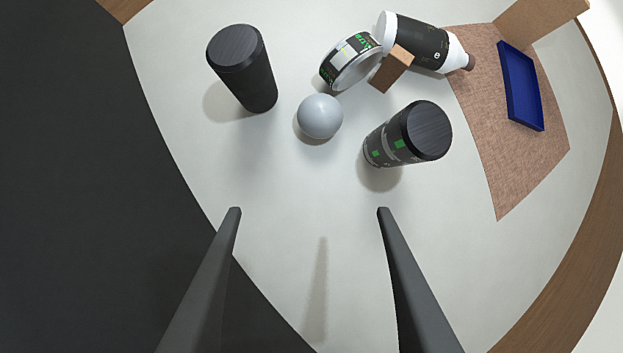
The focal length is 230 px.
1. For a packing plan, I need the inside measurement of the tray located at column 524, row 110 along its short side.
Roughly 11 centimetres.
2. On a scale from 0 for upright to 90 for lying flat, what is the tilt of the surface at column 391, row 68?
Roughly 0 deg.
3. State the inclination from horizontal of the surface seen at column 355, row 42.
Roughly 1 deg.
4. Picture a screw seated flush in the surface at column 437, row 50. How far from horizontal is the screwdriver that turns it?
Roughly 49 deg.
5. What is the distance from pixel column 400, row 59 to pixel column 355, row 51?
Roughly 5 centimetres.
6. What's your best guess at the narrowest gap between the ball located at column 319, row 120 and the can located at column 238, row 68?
Roughly 3 centimetres.
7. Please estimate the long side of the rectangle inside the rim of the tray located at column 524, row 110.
Roughly 17 centimetres.
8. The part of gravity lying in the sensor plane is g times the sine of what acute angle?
Roughly 2 deg.
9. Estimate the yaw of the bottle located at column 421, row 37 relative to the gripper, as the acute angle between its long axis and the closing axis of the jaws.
Roughly 8 deg.
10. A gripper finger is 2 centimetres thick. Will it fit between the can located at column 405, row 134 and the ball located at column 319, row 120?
Yes.
